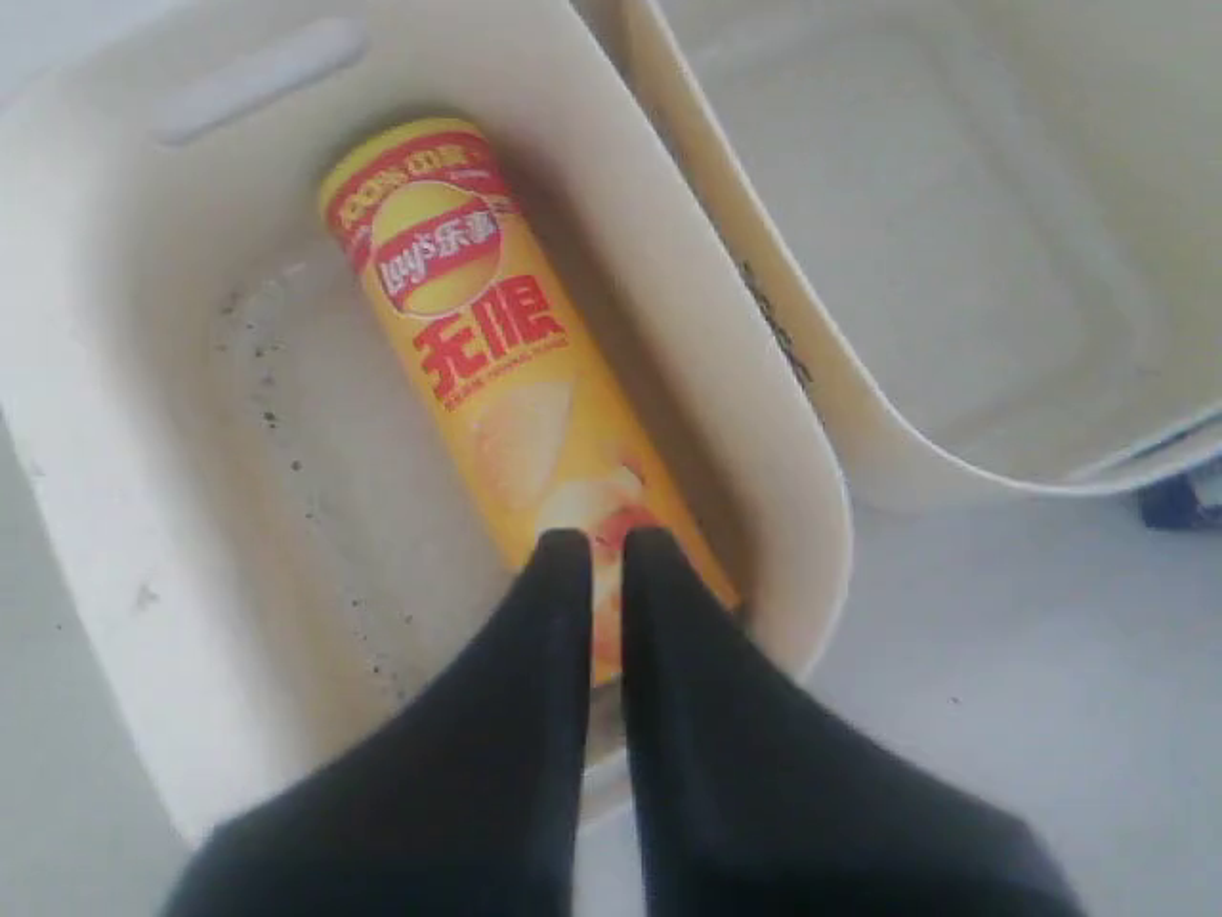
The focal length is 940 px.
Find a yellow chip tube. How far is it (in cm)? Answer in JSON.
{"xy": [487, 344], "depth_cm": 32.2}
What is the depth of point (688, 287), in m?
0.262
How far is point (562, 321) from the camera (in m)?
0.326
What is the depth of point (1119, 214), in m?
0.386
